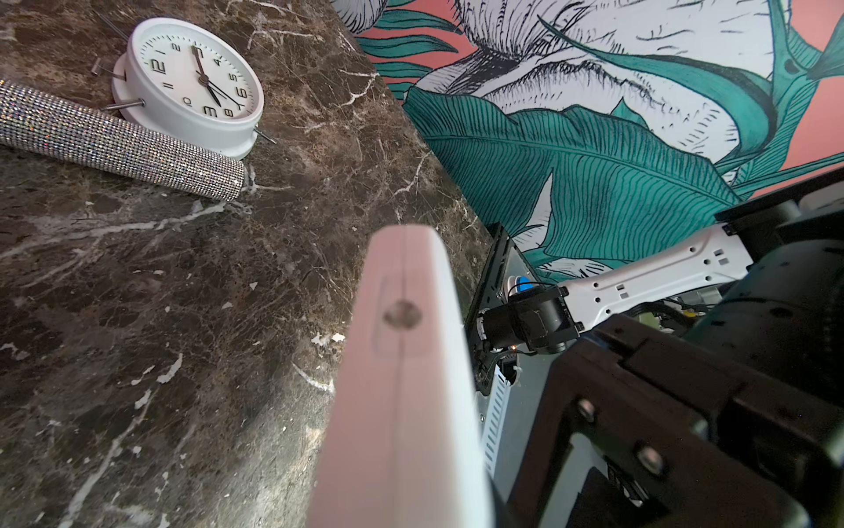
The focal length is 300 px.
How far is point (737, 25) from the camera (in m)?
0.430
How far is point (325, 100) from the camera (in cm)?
45.5
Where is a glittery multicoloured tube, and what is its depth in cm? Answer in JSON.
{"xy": [114, 142], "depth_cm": 21.6}
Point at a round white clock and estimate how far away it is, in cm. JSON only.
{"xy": [191, 82], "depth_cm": 26.8}
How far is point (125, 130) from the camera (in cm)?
22.1
